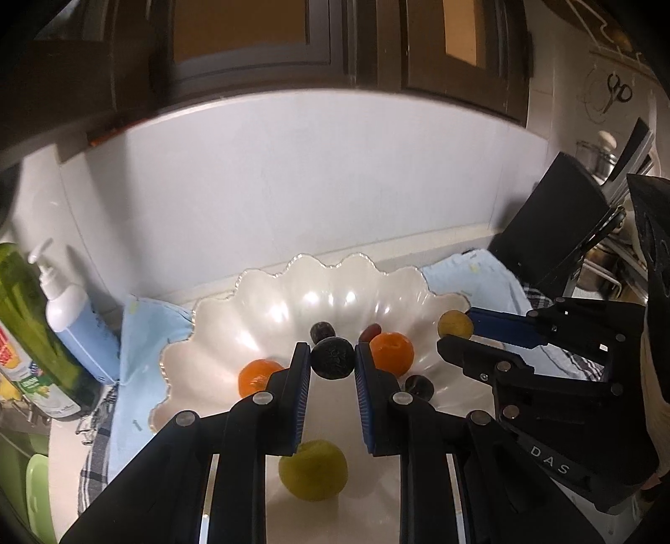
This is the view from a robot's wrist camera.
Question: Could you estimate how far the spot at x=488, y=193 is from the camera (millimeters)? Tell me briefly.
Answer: The range from the camera to the spot at x=488, y=193 is 350mm.

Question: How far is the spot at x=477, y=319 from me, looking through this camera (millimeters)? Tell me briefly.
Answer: Relative to the camera, the spot at x=477, y=319 sits at a depth of 142mm.

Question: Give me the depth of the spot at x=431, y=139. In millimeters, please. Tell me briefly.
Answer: Measured from the camera, the spot at x=431, y=139 is 259mm away.

